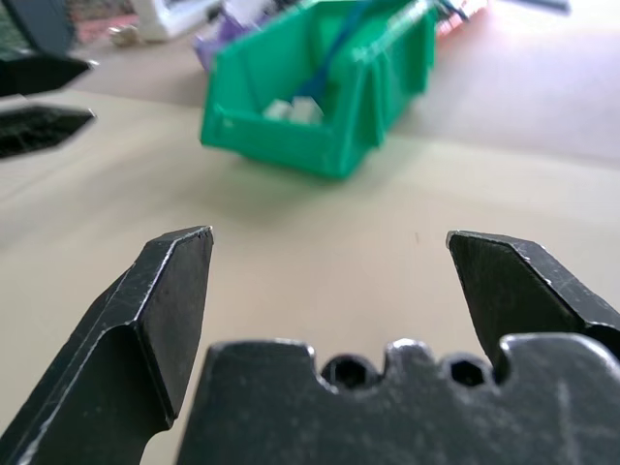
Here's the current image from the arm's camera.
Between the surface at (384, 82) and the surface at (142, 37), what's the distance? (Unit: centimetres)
47.7 centimetres
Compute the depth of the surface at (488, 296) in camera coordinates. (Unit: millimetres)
84 millimetres
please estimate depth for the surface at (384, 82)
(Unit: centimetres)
24.1 centimetres
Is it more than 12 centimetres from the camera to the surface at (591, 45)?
Yes
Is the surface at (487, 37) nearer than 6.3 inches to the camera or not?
No
